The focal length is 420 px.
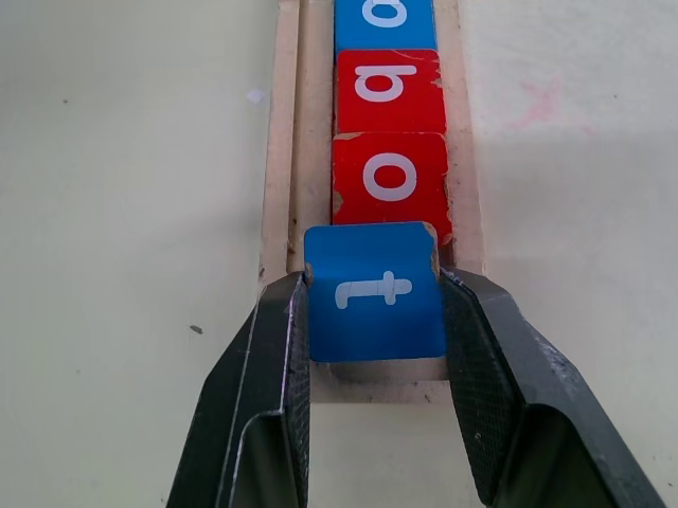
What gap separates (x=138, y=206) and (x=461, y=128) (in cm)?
9.8

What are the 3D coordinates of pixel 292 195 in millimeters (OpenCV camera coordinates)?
(-12, -16, 118)

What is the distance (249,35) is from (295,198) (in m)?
0.064

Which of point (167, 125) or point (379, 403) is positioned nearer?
point (379, 403)

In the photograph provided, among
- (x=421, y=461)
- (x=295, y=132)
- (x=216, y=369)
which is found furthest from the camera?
(x=295, y=132)

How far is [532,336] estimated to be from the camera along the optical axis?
0.066 metres

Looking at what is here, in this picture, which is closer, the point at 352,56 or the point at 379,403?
the point at 379,403

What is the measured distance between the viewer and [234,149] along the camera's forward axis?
0.410 ft

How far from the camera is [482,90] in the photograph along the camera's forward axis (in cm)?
13.1

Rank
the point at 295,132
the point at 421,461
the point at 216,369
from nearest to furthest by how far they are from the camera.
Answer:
1. the point at 216,369
2. the point at 421,461
3. the point at 295,132

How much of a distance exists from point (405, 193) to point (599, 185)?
59 millimetres

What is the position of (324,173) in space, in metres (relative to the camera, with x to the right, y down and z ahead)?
(-0.003, -0.023, 0.119)

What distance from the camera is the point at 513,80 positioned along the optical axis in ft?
0.435

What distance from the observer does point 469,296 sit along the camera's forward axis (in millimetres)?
78

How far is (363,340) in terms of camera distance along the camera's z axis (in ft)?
0.311

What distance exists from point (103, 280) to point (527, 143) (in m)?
0.129

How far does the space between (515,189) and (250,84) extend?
8.8 centimetres

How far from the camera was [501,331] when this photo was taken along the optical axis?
0.220 ft

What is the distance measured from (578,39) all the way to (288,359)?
14.6 centimetres

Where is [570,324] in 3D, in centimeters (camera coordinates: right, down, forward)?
(6.2, 1.9, 10.9)

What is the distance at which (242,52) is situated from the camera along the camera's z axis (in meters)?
0.136

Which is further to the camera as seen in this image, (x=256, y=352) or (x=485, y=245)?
(x=485, y=245)

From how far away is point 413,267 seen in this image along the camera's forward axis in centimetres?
9.7
